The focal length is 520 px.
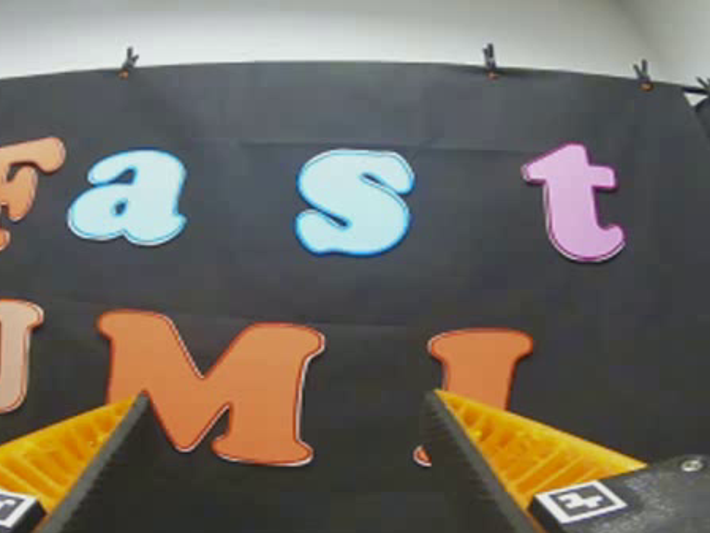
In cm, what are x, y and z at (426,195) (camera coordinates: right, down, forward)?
(14.3, -15.9, 101.2)

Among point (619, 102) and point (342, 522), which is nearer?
point (342, 522)

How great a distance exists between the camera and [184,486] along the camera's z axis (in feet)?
2.560

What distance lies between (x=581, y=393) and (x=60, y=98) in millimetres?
1424

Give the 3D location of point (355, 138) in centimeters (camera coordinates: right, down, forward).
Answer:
(0.4, -30.9, 106.6)

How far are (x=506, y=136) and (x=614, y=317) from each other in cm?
50.0

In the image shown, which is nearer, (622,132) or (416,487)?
(416,487)

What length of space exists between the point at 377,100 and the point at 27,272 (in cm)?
88.1

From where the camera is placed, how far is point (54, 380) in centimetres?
84.4

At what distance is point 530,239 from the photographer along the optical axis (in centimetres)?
99.1

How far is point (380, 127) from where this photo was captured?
108.1 cm

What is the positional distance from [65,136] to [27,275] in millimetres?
409

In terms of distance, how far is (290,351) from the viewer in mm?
880

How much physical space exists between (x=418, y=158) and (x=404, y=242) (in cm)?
22.1

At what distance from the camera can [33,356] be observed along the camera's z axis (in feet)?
2.813

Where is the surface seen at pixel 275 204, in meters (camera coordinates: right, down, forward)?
(-0.152, -0.136, 0.989)

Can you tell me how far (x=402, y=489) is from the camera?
80.2 centimetres

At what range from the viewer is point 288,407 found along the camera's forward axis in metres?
0.844

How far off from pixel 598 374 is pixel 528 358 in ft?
0.515

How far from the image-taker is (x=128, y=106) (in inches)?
43.43
